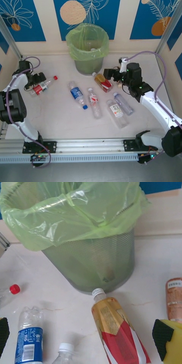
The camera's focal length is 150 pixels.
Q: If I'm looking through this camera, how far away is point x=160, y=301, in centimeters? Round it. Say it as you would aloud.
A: thirty-five centimetres
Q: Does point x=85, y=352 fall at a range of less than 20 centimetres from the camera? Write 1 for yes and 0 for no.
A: 0
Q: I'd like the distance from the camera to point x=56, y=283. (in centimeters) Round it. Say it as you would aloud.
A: forty-eight centimetres
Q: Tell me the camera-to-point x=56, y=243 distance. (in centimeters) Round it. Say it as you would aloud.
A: twenty-one centimetres
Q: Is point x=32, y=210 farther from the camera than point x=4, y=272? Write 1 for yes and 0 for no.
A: 0
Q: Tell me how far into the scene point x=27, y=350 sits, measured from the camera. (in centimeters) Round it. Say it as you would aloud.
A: thirty-one centimetres
